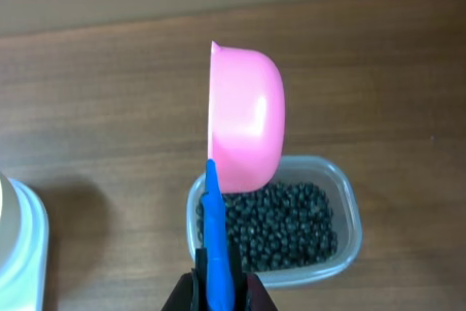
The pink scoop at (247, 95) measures 3.1 cm across.
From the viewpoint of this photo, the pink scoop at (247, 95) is 13.0 cm away.
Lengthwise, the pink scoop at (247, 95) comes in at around 6.0 cm.
